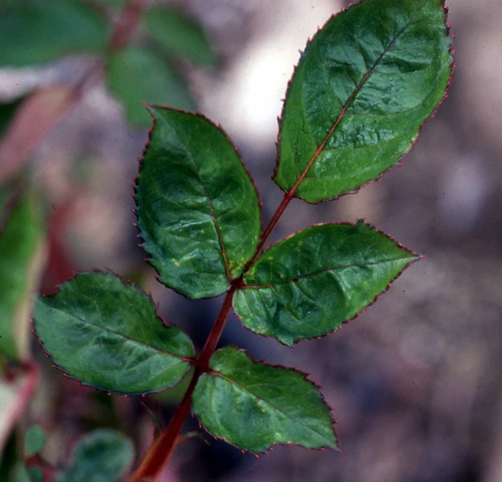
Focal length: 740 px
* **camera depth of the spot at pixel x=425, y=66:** 11.4 cm
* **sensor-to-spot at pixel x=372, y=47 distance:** 11.4 cm
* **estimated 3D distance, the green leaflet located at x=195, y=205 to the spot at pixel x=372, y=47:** 3.7 cm
